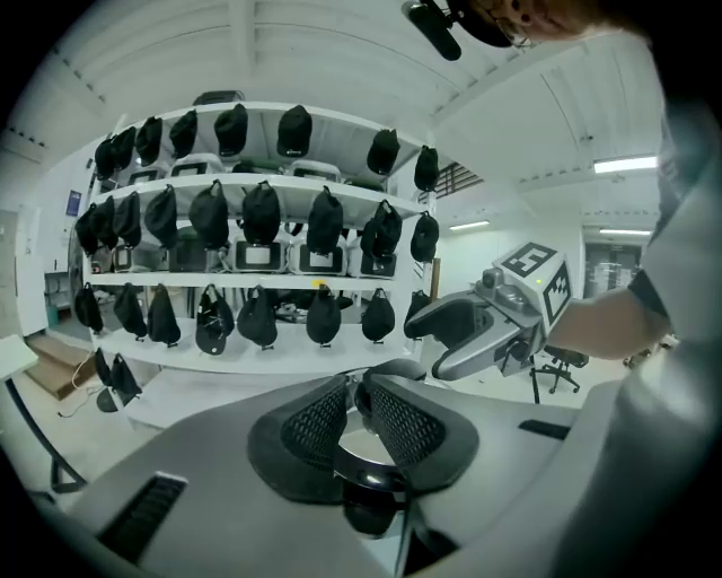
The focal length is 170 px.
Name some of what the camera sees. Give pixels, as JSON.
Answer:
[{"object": "shiny lid", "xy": [367, 446]}]

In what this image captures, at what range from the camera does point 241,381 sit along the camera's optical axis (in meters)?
1.108

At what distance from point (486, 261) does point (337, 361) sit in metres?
4.356

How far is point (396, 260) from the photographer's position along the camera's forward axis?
103.3 cm

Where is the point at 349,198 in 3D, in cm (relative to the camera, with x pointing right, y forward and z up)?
(-4.2, 72.6, 42.9)

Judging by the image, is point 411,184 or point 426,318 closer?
point 426,318

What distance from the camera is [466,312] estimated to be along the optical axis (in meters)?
0.200

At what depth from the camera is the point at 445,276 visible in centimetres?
458.6

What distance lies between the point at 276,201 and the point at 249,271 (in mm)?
407

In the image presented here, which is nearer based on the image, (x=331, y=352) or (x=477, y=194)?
(x=331, y=352)

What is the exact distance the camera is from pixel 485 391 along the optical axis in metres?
1.377

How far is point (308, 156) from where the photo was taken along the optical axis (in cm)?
97.5

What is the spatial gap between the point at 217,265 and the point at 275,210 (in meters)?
0.461

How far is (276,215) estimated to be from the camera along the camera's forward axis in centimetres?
57.9

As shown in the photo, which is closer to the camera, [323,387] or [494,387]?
[323,387]

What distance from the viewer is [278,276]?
0.656m

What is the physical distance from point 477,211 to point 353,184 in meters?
4.080

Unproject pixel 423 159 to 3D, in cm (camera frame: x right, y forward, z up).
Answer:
(34.2, 73.5, 69.4)
